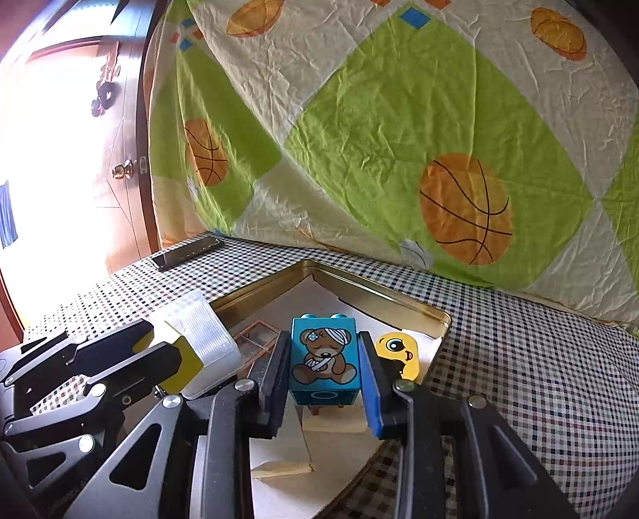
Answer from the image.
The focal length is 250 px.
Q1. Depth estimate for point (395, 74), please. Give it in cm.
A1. 25.0 centimeters

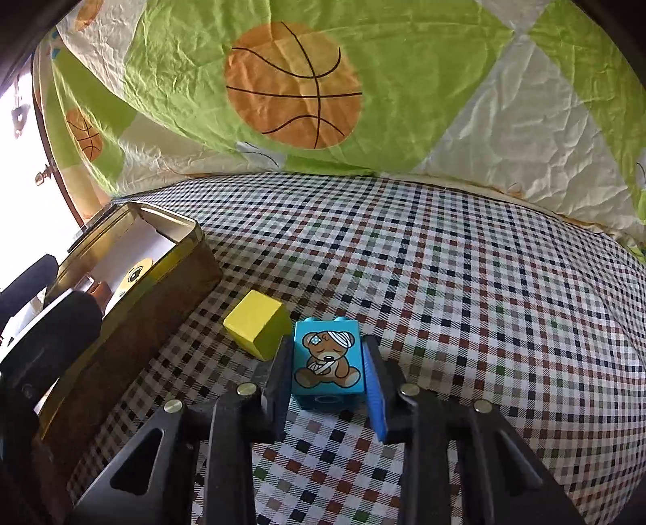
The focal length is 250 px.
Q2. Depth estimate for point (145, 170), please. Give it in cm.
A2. 34.5 centimeters

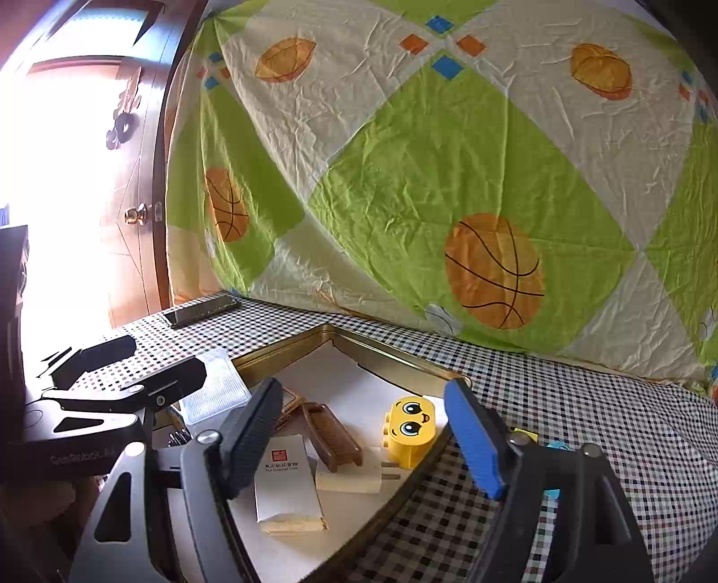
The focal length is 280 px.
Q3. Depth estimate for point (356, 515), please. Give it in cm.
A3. 15.1 centimeters

